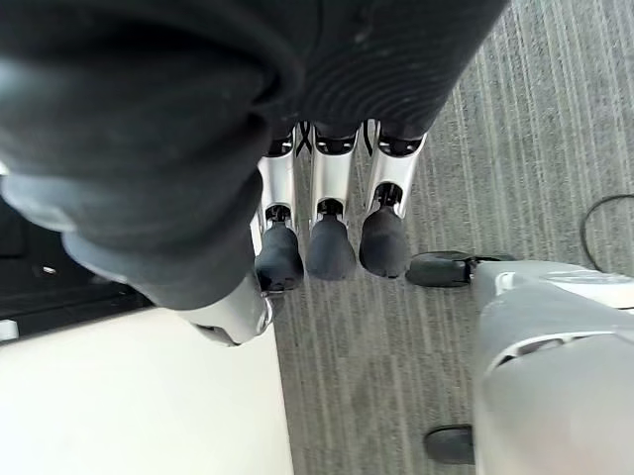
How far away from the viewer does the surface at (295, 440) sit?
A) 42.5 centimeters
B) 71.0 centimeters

B

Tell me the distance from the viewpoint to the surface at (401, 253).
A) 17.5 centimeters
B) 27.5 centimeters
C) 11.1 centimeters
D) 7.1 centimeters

C

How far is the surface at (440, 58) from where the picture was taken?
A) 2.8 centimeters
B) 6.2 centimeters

B

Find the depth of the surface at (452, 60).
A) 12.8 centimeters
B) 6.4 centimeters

B

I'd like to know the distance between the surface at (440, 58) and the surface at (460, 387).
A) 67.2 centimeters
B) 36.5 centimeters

A

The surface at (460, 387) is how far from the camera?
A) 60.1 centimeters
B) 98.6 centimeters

A

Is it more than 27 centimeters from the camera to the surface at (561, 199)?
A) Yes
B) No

A

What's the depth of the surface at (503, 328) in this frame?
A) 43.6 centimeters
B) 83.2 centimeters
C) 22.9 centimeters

C

